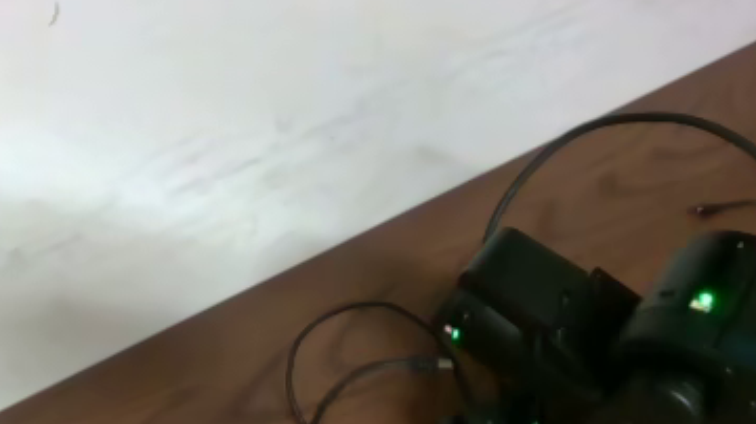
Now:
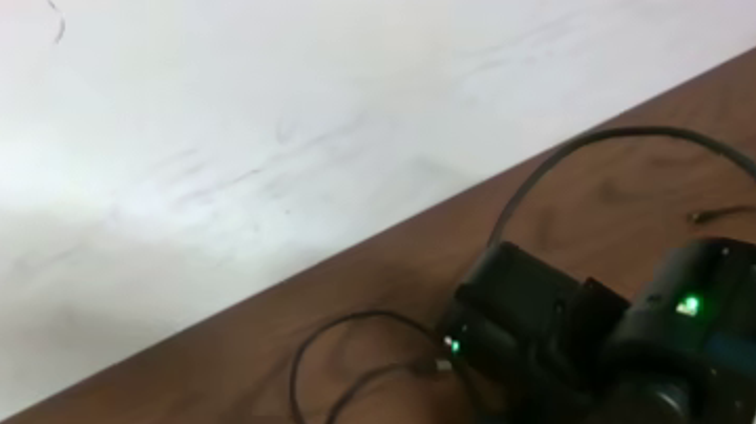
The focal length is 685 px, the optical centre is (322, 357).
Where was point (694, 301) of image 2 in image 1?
[707, 296]
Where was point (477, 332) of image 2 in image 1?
[479, 322]
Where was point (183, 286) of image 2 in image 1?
[180, 278]
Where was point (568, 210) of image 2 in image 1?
[570, 203]
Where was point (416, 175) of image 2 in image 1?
[417, 166]
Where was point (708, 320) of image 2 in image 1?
[723, 316]
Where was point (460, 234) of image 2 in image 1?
[461, 226]
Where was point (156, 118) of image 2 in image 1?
[152, 106]
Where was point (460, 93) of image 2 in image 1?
[463, 83]
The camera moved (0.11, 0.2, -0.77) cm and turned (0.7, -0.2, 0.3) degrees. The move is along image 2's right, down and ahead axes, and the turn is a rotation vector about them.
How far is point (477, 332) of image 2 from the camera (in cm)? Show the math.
In image 1: (479, 322)
Lens distortion: small
Corrected for the turn = (479, 322) rotated by (-0.7, 0.2, -0.3) degrees = (481, 330)
Shift in x = 481 - 477 = 4 px, too small to triangulate
Depth by eye ≈ 35.1 cm
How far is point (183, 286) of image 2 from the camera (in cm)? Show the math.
In image 1: (180, 278)
Lens distortion: small
Corrected for the turn = (180, 278) rotated by (-0.7, 0.2, -0.3) degrees = (182, 287)
Shift in x = 182 - 183 = -1 px, too small to triangulate
Depth by eye ≈ 57.2 cm
